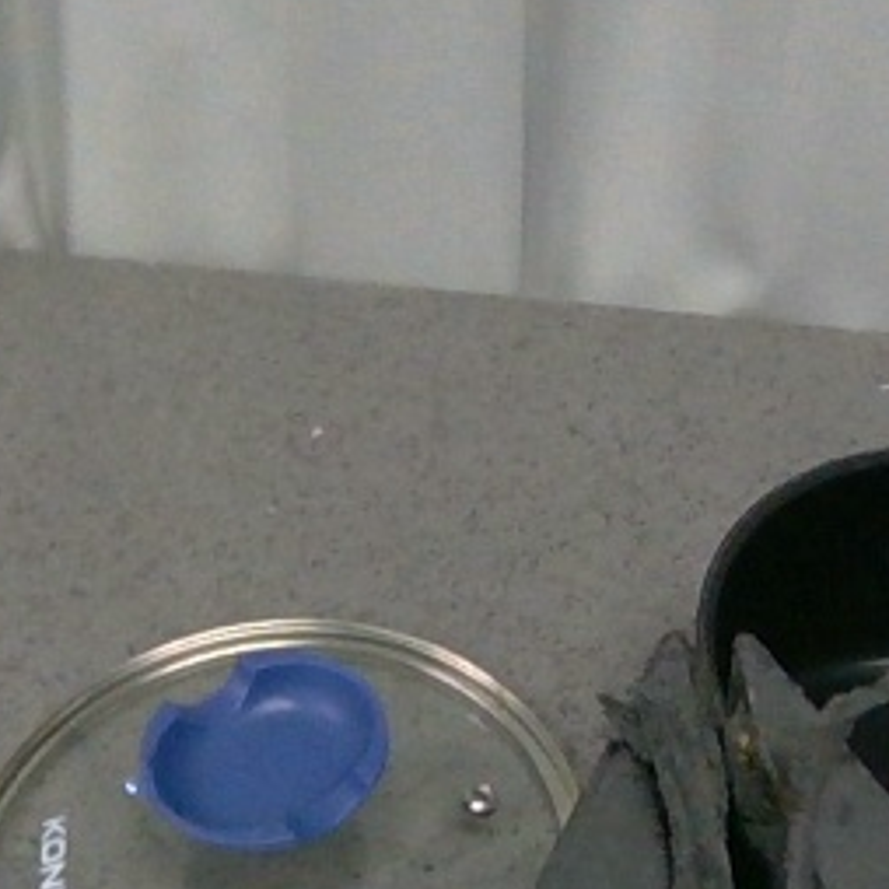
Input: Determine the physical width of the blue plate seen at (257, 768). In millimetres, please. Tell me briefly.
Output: About 60 millimetres across.
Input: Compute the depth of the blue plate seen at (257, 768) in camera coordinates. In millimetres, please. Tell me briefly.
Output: Roughly 350 millimetres.
